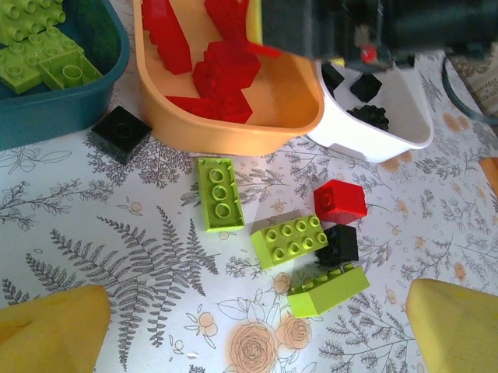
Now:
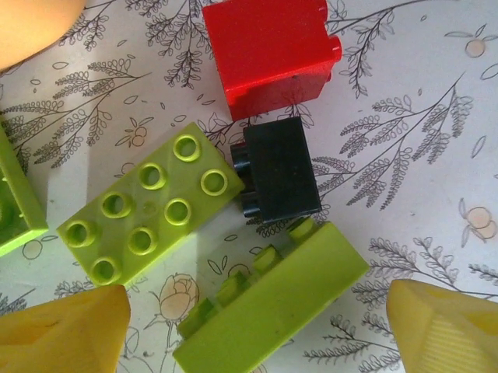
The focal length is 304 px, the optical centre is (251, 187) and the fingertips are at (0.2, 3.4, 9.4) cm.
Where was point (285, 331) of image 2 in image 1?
[344, 297]
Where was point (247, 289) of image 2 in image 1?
[332, 279]
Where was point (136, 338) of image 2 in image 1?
[261, 295]
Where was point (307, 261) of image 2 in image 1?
[352, 276]
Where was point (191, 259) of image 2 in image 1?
[290, 268]
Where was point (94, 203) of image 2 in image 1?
[277, 226]
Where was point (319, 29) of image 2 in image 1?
[363, 204]
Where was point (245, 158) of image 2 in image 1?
[332, 234]
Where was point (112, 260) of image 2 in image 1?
[283, 251]
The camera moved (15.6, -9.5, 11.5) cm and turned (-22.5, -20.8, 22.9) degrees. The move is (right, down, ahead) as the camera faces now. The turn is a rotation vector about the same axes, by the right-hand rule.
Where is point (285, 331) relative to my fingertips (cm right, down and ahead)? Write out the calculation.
Same point in image 1: (344, 297)
Lens distortion: small
Without the rotation = (344, 297) rotated by (22.5, 20.8, -22.9) degrees = (497, 108)
Parallax in y = 108 − 331 = -223 px
Pixels from centre = 108 − 187 = -79 px
Depth = (focal length × move down − pixels from centre × move ahead) ÷ parallax = (304 × (-9.5) − (-79) × 11.5) ÷ (-223) = (-2888 − (-908.5)) ÷ (-223) = -1979.5 ÷ (-223) = 8.9 cm
Right of the camera = (x − centre x) × depth ÷ focal length = (285 − 251) × 8.9 ÷ 304 = 1.0 cm
Down from the camera = (y − centre y) × depth ÷ focal length = (331 − 187) × 8.9 ÷ 304 = 4.2 cm
Offset = (right, down, depth) − fingertips = (1.0, 4.2, 8.9) − (0.2, 3.4, 9.4) = (0.8, 0.8, -0.5) cm
Between the fingers? yes
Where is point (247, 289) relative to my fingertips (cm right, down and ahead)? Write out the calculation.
Same point in image 1: (332, 279)
Lens distortion: small
Without the rotation = (332, 279) rotated by (22.5, 20.8, -22.9) degrees = (476, 94)
Parallax in x = 476 − 247 = 229 px
Pixels from centre = 476 − 251 = 225 px
Depth = (focal length × move right − pixels from centre × move ahead) ÷ parallax = (304 × 15.6 − 225 × 11.5) ÷ 229 = (4742.4 − 2587.5) ÷ 229 = 2154.9 ÷ 229 = 9.4 cm
Right of the camera = (x − centre x) × depth ÷ focal length = (247 − 251) × 9.4 ÷ 304 = -0.1 cm
Down from the camera = (y − centre y) × depth ÷ focal length = (289 − 187) × 9.4 ÷ 304 = 3.2 cm
Offset = (right, down, depth) − fingertips = (-0.1, 3.2, 9.4) − (0.2, 3.4, 9.4) = (-0.3, -0.2, 0.0) cm
Between the fingers? yes
